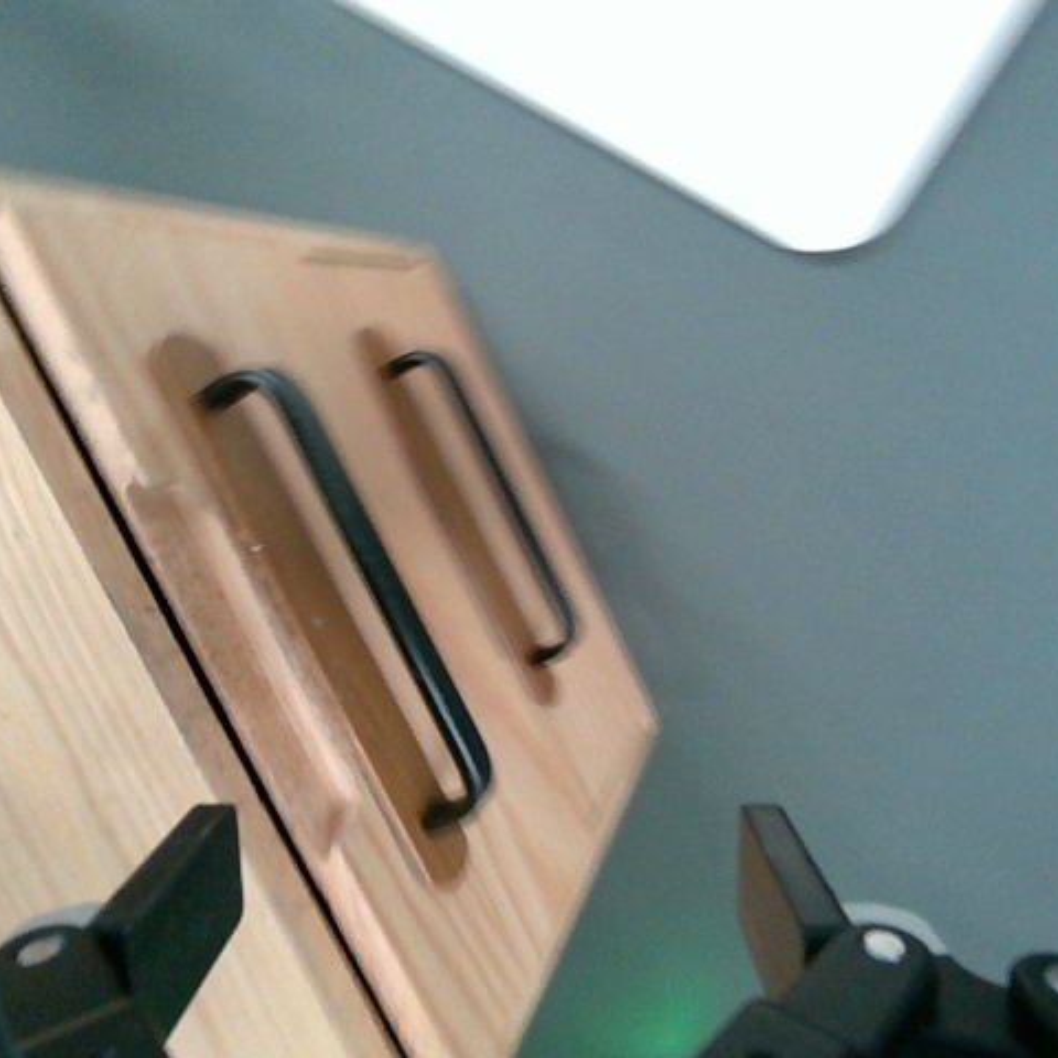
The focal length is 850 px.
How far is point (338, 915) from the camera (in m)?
0.231
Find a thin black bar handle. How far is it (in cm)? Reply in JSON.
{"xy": [225, 391], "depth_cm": 25.0}
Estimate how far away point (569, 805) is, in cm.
38.1
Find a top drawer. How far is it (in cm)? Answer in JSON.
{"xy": [285, 406], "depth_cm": 25.2}
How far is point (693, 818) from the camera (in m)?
0.577
